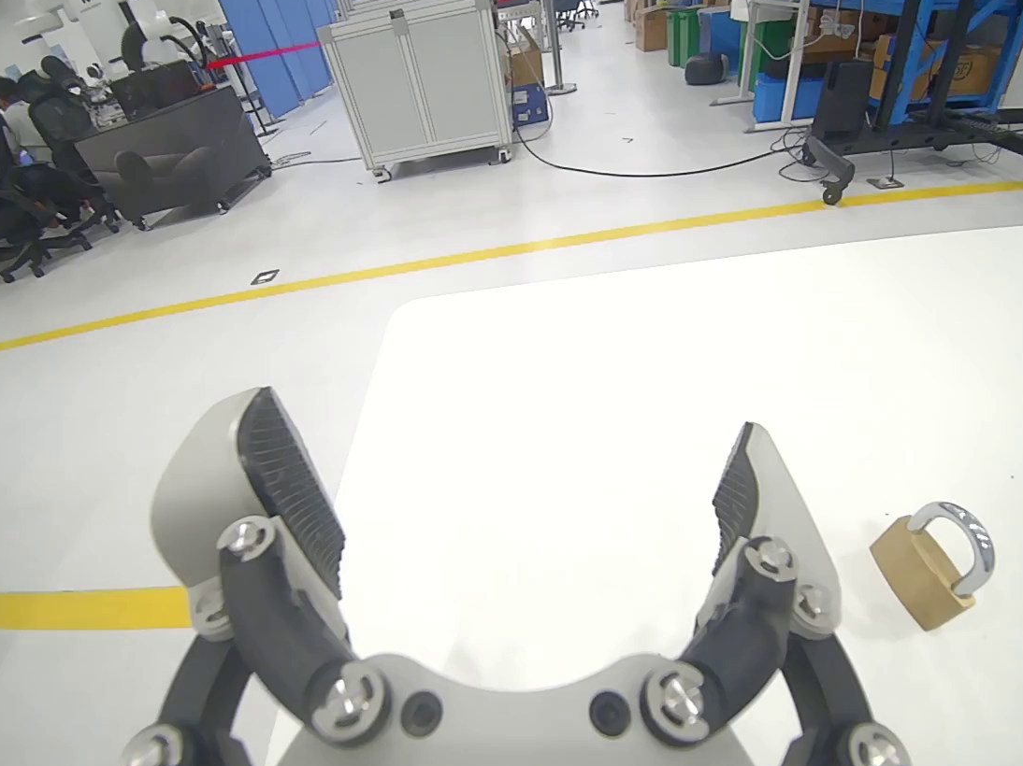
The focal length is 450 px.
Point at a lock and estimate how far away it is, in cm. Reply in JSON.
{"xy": [926, 570], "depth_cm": 19.0}
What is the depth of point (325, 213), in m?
2.530
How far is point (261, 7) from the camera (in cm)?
398.0
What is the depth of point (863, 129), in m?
1.942
